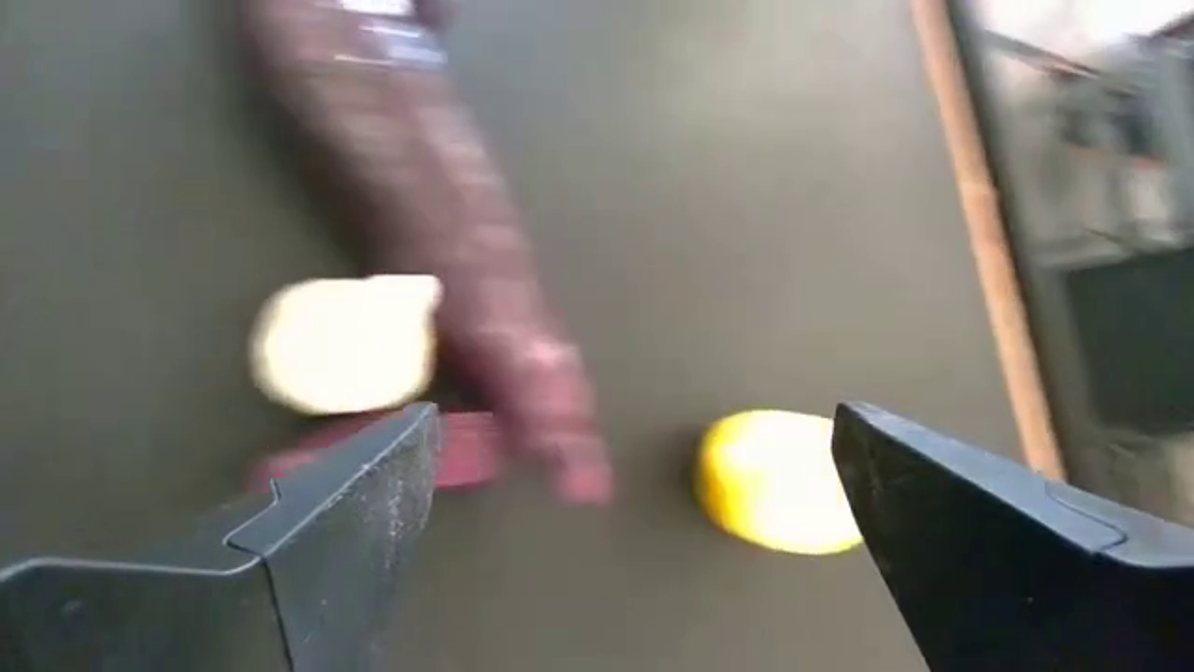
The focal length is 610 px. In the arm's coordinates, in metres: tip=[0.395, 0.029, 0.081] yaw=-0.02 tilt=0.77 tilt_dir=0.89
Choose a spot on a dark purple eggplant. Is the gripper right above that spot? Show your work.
Dark purple eggplant: pixel (439, 243)
Where the gripper would land: (507, 451)
Error right in the image ~ -0.026 m
Error up in the image ~ 0.050 m
Image right, in the arm's axes = (cos(yaw), sin(yaw)) = (cos(-0.02), sin(-0.02)) = (1.000, -0.020)
Image up, in the arm's axes = (-sin(yaw), cos(yaw)) = (0.020, 1.000)
Move = error right * image right + error up * image up = -0.026 * (1.000, -0.020) + 0.050 * (0.020, 1.000) = (-0.025, 0.051) m
Target = tip + move = (0.395, 0.029) + (-0.025, 0.051) = (0.370, 0.080) m
Distance to move = sqrt((-0.025)**2 + 0.051**2) = 0.057 m
Lined up (within 0.02 m)? 0.057 >= 0.02, so no
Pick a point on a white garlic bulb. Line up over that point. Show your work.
White garlic bulb: pixel (346, 346)
Where the gripper would land: (507, 451)
Error right in the image ~ -0.044 m
Error up in the image ~ 0.024 m
Image right, in the arm's axes = (cos(yaw), sin(yaw)) = (cos(-0.02), sin(-0.02)) = (1.000, -0.020)
Image up, in the arm's axes = (-sin(yaw), cos(yaw)) = (0.020, 1.000)
Move = error right * image right + error up * image up = -0.044 * (1.000, -0.020) + 0.024 * (0.020, 1.000) = (-0.044, 0.025) m
Target = tip + move = (0.395, 0.029) + (-0.044, 0.025) = (0.351, 0.054) m
Distance to move = sqrt((-0.044)**2 + 0.025**2) = 0.051 m
Lined up before moving (within 0.02 m)? 0.051 >= 0.02, so no
